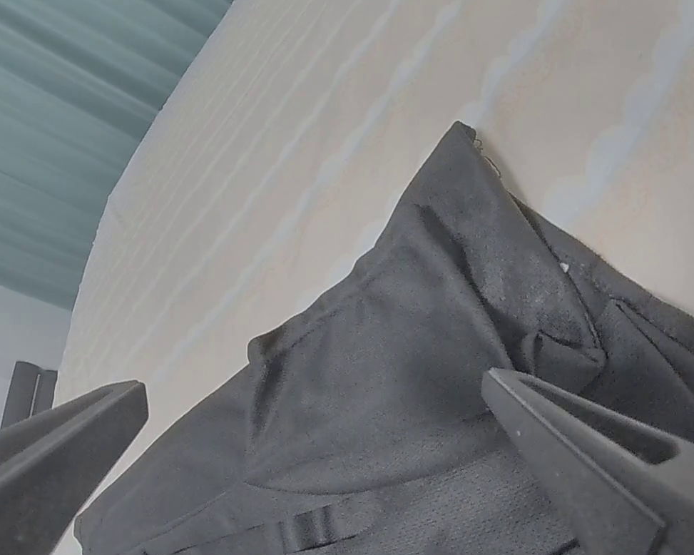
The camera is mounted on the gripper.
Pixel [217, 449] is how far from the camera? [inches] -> ~9.2 inches.
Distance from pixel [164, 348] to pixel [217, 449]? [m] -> ~0.183 meters.
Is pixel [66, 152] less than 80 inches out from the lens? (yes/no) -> Yes.
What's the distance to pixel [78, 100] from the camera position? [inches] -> ~48.2 inches.
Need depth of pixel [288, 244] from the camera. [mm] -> ~267 millimeters.
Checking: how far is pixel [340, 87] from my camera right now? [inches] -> ~11.1 inches.
